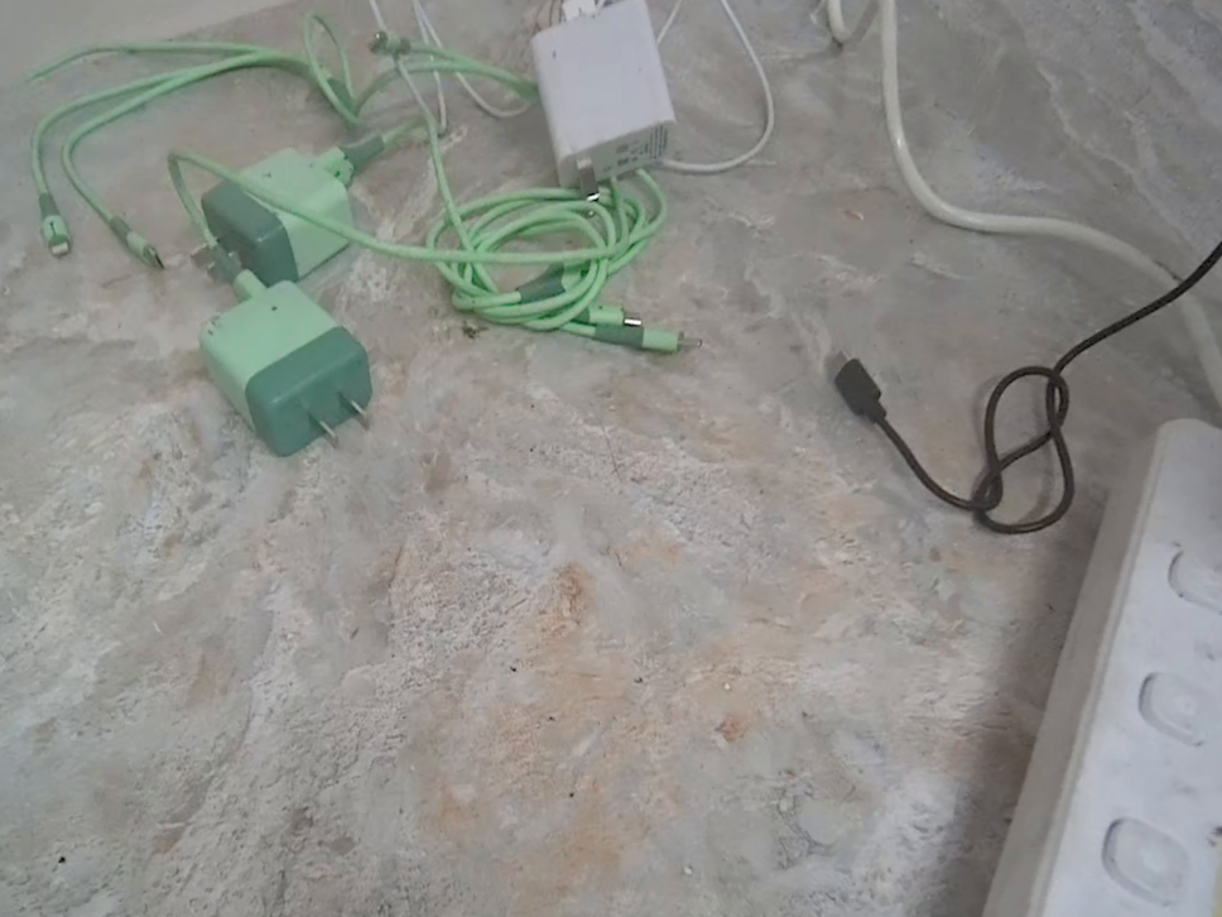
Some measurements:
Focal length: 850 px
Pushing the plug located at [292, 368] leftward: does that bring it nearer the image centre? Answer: no
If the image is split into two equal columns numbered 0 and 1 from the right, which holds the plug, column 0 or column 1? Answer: column 1
